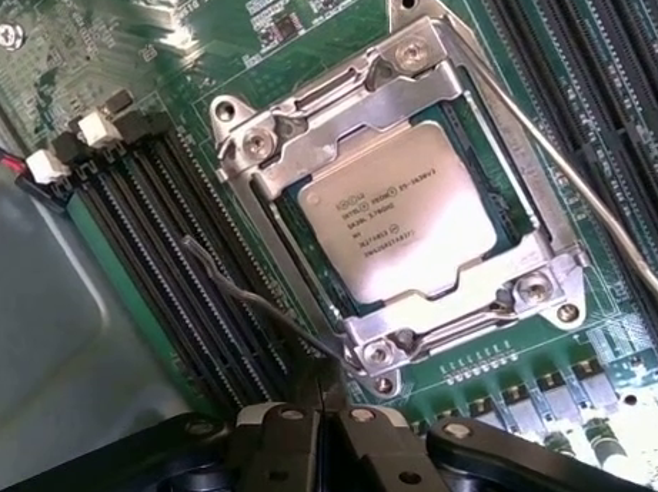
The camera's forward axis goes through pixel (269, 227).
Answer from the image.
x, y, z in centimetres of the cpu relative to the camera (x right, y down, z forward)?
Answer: [3.7, -0.3, 15.0]
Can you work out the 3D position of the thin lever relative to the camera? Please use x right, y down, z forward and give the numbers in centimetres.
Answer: [-0.1, 2.4, 17.3]
